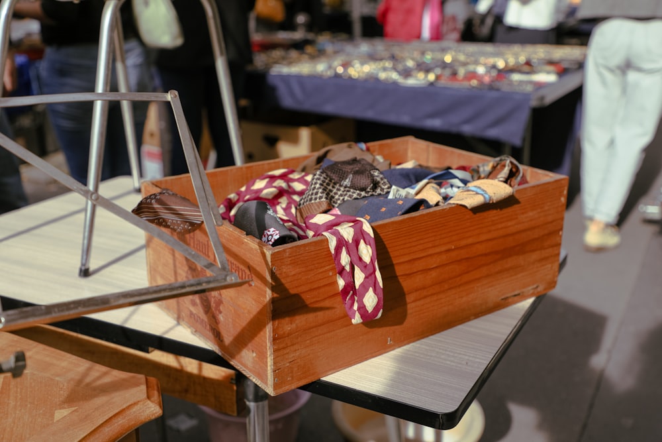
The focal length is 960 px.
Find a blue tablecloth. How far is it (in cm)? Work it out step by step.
Location: (408, 105)
Edge pixels: (268, 89), (527, 118)
Size in pixels = √((527 - 268)² + (118 - 89)²) = 261 px
True size ≈ 108.6 cm
Distance = focal length · true size / size in pixels = 960 · 108.6 / 261 = 399.4 cm
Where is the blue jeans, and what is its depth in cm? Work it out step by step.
Location: (79, 114)
Edge pixels: (83, 44), (102, 178)
Size in pixels = √((102 - 83)² + (178 - 44)²) = 135 px
True size ≈ 48.0 cm
Distance = focal length · true size / size in pixels = 960 · 48.0 / 135 = 341.3 cm
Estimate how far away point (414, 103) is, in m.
4.010
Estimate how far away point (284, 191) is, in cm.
221.0
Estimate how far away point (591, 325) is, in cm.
355.8
